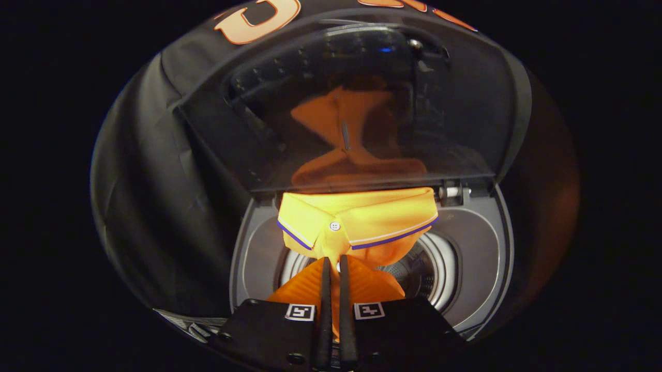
Input: Please estimate how far pixel [206, 195] lies from pixel [195, 181]. (Unit: mm) Roughly is fine.
Output: 75 mm
Input: What's the depth to pixel [206, 195]? (Unit: mm) Roughly is fine.
Output: 469 mm
Input: How far into the scene is pixel [195, 181], counting from the camera? (Unit: mm) Roughly is fine.
Output: 433 mm
